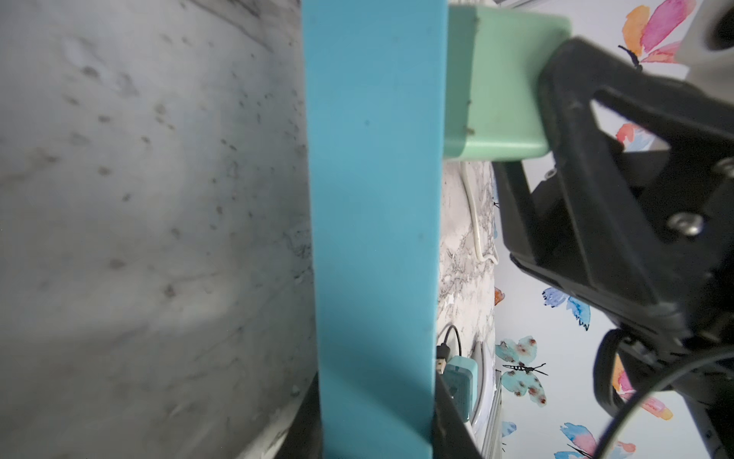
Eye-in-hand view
lens-to-spot at pixel (x=139, y=142) distance: 2.3 inches
estimated 3D distance, the spot at pixel (x=255, y=277) to the spot at pixel (x=651, y=390): 5.9 inches
the spot at pixel (x=657, y=397) depth value: 18.6 inches
